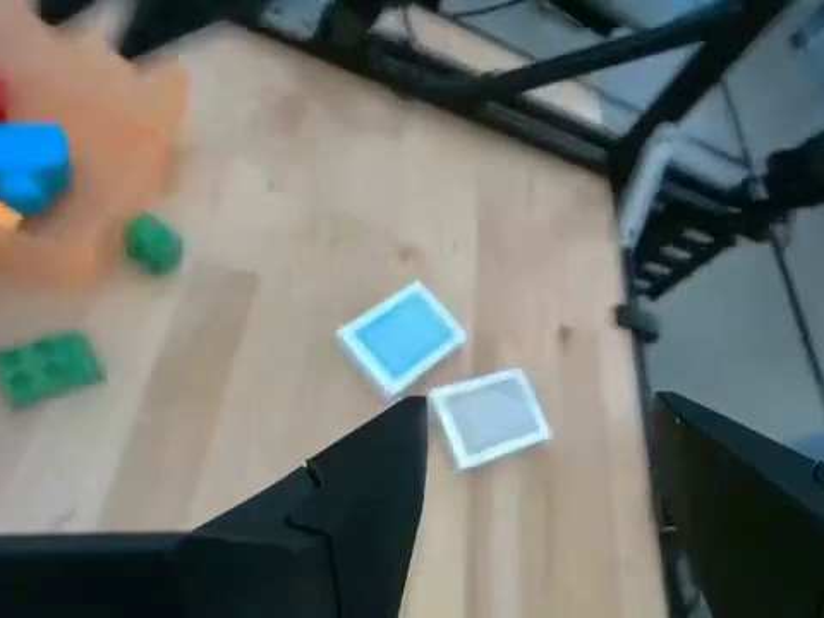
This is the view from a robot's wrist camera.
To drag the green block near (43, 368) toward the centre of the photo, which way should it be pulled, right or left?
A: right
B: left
A
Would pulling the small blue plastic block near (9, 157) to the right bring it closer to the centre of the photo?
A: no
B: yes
B
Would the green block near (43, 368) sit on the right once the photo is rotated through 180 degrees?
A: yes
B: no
A
